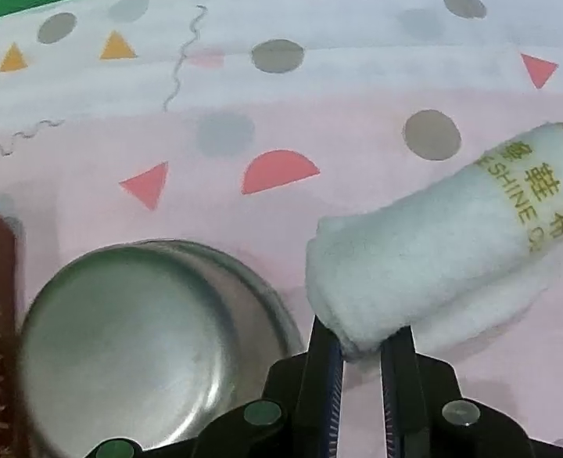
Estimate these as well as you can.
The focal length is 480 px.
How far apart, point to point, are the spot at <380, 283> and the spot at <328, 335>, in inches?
0.7 in
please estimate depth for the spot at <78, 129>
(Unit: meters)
0.258 m
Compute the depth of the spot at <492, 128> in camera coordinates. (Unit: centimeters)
24.5 cm
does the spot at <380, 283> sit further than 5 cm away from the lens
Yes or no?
yes
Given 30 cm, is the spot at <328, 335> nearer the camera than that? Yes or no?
yes
